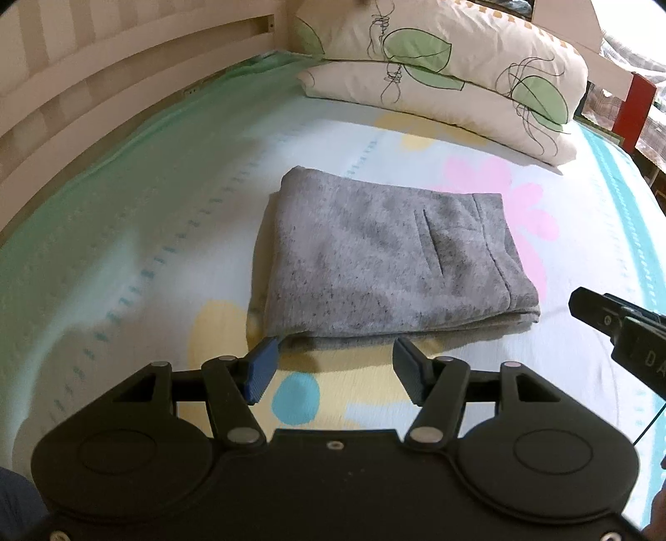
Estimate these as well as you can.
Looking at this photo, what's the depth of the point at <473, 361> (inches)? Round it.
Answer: 11 inches, roughly.
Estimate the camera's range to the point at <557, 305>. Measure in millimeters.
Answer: 321 millimeters.
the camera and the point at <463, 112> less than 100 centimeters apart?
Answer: Yes.
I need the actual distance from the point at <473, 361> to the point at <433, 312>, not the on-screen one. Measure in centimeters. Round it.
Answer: About 7 centimeters apart.
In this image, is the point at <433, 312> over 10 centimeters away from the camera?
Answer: Yes.
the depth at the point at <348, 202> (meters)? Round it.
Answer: 0.36 meters from the camera.
